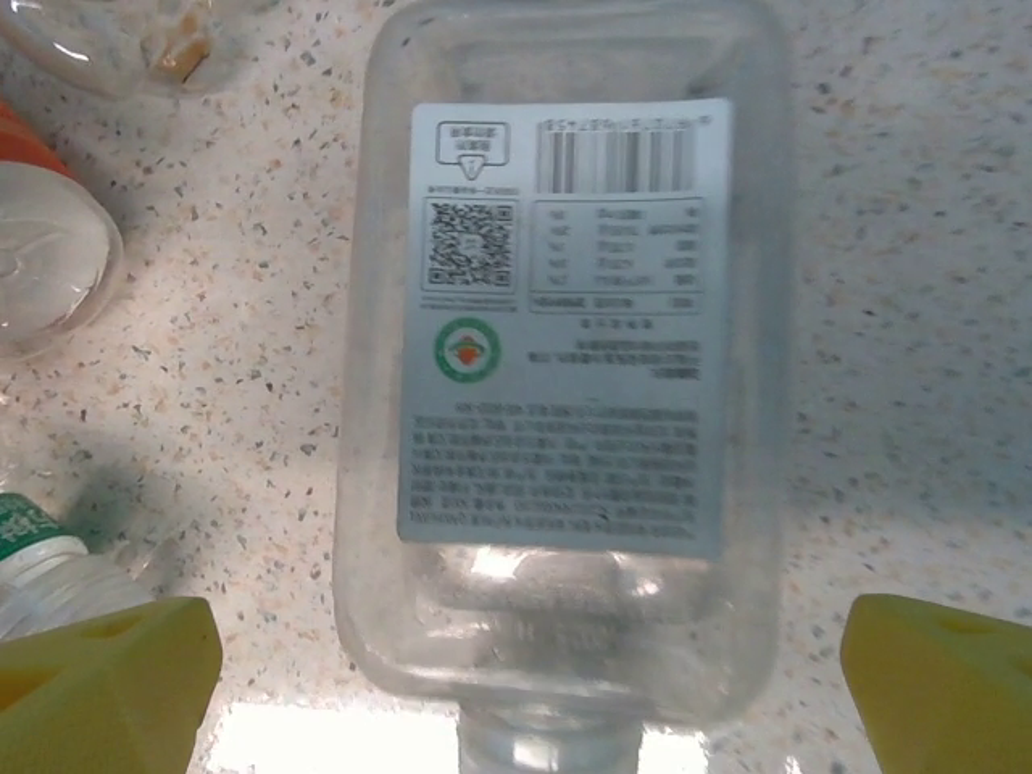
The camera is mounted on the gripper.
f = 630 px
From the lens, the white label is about 12 cm away.
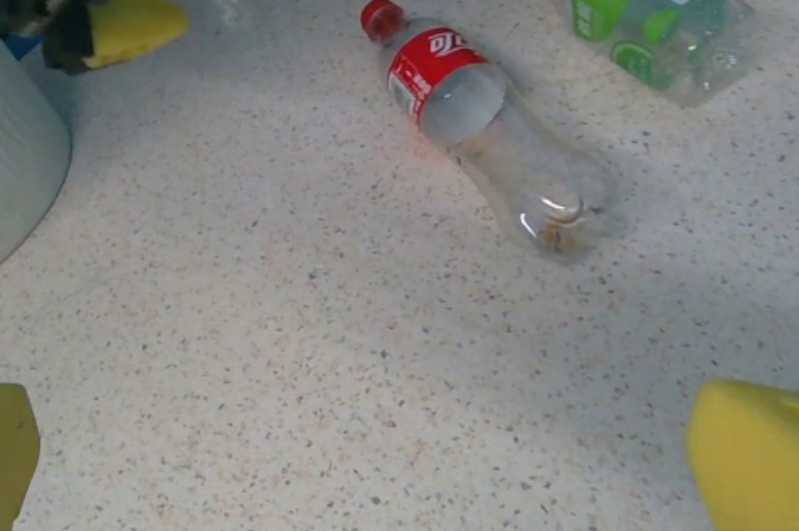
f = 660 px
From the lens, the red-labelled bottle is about 36 cm away.
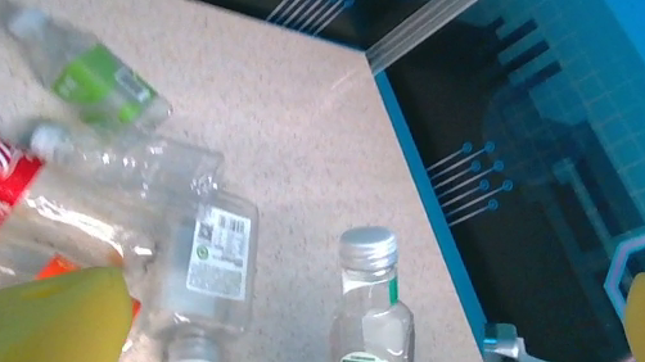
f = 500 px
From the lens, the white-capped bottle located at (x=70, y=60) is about 46 cm away.
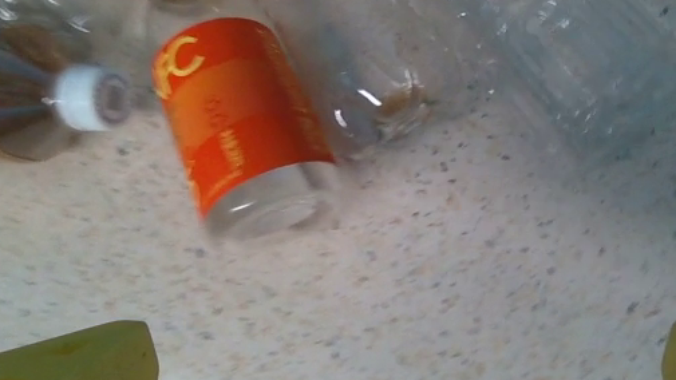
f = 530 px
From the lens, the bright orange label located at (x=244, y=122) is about 19 cm away.
